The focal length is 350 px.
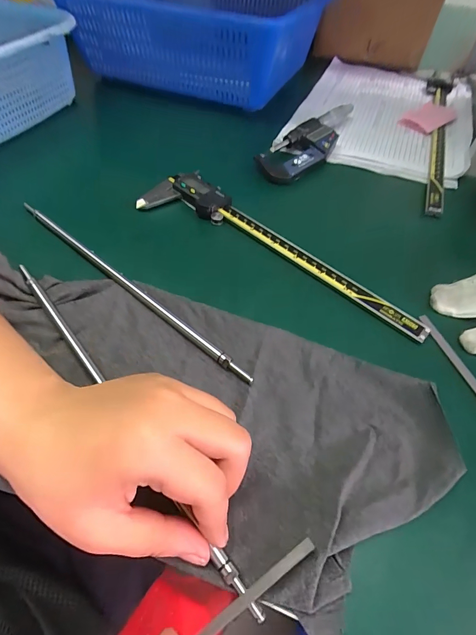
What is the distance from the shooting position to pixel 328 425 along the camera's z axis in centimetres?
21.3

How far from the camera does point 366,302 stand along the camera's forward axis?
274mm

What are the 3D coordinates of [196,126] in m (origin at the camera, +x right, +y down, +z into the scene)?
(-0.058, -0.262, 0.478)

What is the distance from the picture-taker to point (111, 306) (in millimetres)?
262

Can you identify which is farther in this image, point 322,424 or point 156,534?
point 322,424

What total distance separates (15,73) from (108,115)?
14.3 centimetres

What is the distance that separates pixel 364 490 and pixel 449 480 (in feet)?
0.163

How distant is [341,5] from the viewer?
19.22 inches

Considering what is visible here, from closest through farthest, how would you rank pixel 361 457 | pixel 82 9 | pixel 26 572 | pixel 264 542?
pixel 264 542, pixel 361 457, pixel 26 572, pixel 82 9

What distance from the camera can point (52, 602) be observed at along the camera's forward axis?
0.295m

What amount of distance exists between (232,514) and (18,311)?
0.202 meters

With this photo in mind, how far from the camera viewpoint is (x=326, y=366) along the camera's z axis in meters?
0.236

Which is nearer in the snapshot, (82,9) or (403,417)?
(403,417)

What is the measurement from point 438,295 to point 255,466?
19.4 centimetres

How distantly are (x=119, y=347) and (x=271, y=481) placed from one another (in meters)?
0.133

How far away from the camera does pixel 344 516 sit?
17.8 cm

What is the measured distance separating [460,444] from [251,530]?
132 millimetres

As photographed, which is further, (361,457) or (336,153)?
(336,153)

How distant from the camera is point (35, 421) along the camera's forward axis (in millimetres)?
163

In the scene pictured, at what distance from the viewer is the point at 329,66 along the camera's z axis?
0.557 meters

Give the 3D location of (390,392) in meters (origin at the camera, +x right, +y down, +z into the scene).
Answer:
(0.098, 0.049, 0.225)

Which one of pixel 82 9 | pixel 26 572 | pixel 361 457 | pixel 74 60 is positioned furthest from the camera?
pixel 74 60

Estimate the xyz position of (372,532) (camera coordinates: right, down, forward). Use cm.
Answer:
(6.9, 11.0, 17.8)
